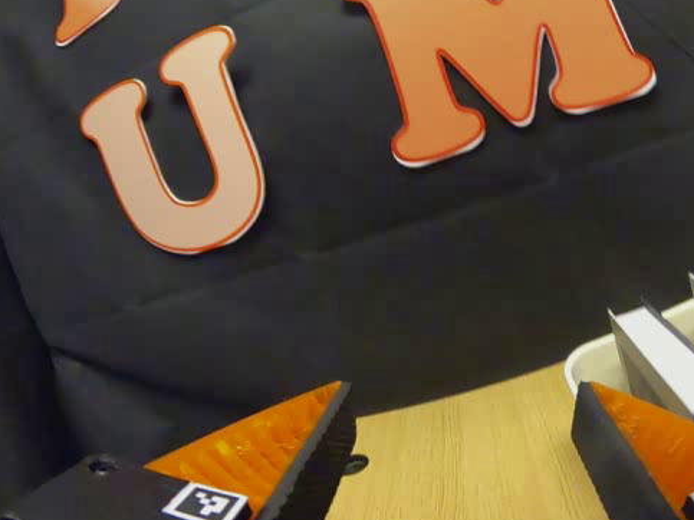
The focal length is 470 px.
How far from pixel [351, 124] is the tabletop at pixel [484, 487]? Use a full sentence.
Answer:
The 3D distance between the tabletop at pixel [484, 487] and pixel [351, 124] comes to 55.4 centimeters.
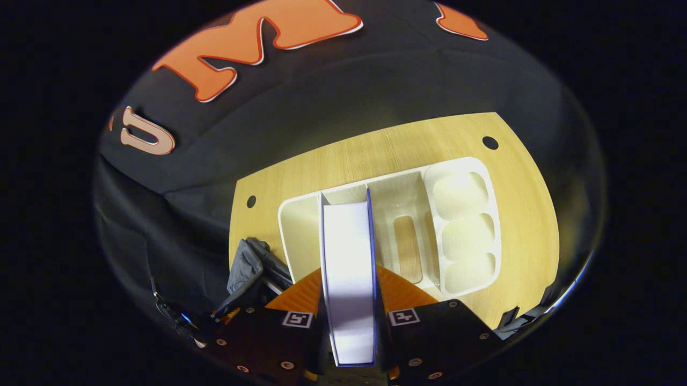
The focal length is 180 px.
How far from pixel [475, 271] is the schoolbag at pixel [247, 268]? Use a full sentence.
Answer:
The 3D distance between the schoolbag at pixel [247, 268] and pixel [475, 271] comes to 56.4 centimeters.
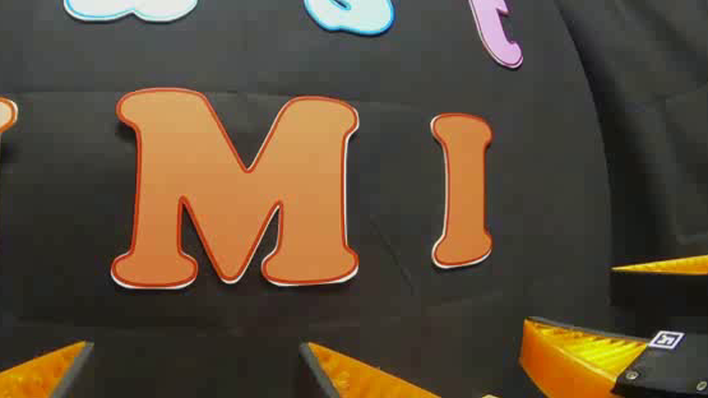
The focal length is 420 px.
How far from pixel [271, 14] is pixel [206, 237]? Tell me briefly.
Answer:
The 3D distance between pixel [206, 237] and pixel [271, 14] comes to 41.8 centimeters.
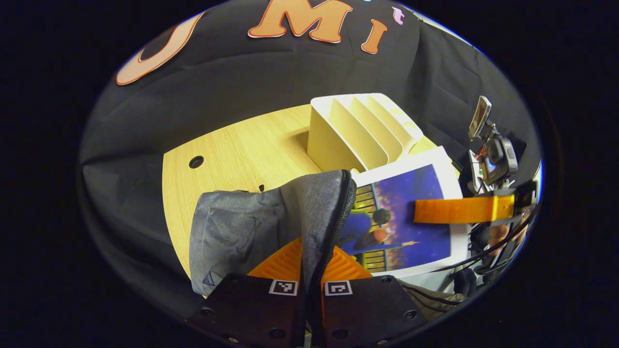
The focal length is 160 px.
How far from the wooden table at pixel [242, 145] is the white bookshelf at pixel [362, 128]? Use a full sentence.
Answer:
The 3D distance between the white bookshelf at pixel [362, 128] and the wooden table at pixel [242, 145] comes to 40.5 centimeters.
